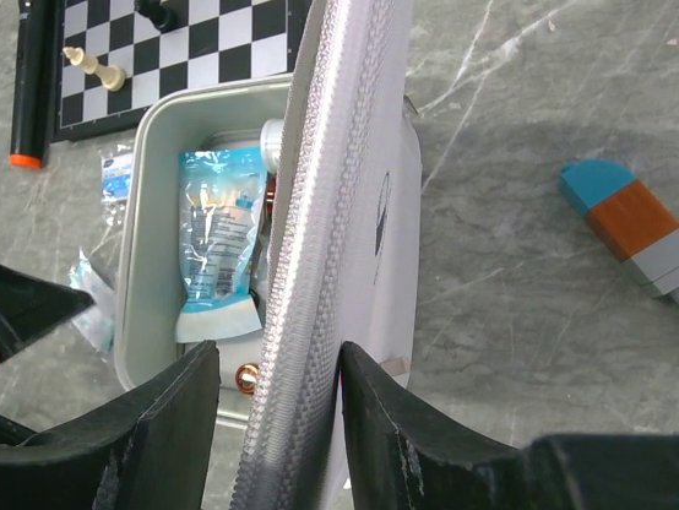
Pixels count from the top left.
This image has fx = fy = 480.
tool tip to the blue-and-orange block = 27 centimetres.
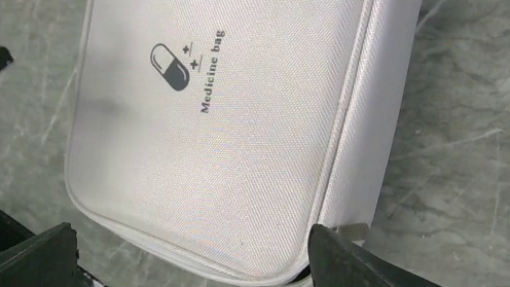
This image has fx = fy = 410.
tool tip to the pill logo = 17 centimetres.
